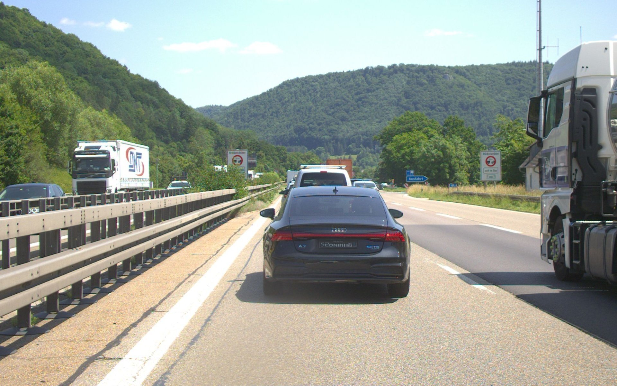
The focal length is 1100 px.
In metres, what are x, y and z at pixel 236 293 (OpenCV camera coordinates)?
(-0.90, 1.33, 14.16)

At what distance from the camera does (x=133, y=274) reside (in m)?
17.1

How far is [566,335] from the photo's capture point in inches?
433

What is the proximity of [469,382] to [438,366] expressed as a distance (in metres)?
0.65

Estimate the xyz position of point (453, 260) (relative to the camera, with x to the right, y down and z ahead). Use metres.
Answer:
(2.76, 1.33, 20.64)

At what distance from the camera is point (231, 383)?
8189 millimetres

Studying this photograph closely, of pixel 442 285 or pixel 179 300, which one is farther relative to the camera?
pixel 442 285

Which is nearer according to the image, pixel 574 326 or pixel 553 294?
pixel 574 326

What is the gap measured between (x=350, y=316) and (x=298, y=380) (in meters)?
3.97

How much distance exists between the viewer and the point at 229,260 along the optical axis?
20289 mm

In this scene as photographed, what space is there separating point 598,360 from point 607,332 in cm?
191

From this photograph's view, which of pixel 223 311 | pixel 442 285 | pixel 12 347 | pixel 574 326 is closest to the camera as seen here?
pixel 12 347

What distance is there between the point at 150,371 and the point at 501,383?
2727mm

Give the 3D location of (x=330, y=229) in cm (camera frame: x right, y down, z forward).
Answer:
(28, 47, 1286)

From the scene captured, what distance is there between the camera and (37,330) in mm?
10626

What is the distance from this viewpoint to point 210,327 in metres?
11.4

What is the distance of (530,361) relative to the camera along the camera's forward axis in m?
9.39

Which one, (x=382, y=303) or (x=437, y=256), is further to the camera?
(x=437, y=256)

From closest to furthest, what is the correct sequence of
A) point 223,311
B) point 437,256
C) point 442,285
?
1. point 223,311
2. point 442,285
3. point 437,256

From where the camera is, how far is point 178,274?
1723cm

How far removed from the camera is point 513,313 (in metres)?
12.8

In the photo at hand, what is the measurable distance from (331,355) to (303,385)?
4.89 feet

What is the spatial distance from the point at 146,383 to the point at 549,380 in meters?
3.04
